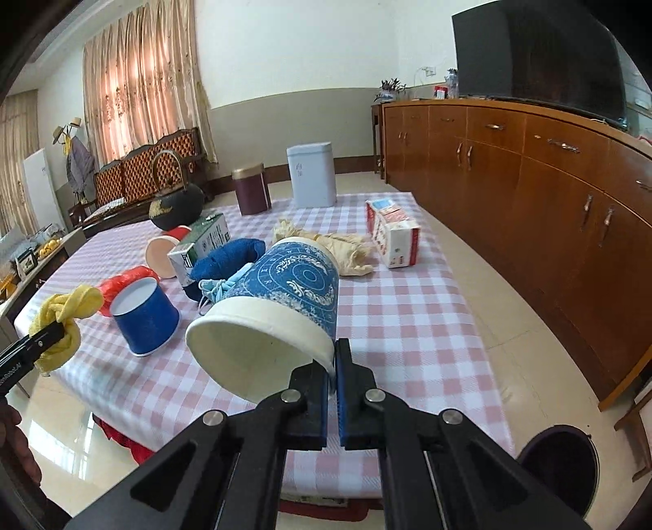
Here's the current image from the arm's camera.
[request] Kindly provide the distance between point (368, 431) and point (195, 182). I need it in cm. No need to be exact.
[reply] Roughly 256 cm.
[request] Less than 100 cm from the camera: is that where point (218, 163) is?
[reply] Nope
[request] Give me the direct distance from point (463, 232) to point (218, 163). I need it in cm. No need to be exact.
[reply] roughly 244 cm
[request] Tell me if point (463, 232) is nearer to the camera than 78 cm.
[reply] Nope
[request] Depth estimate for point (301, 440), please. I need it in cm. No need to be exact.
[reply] It's roughly 7 cm from the lens.
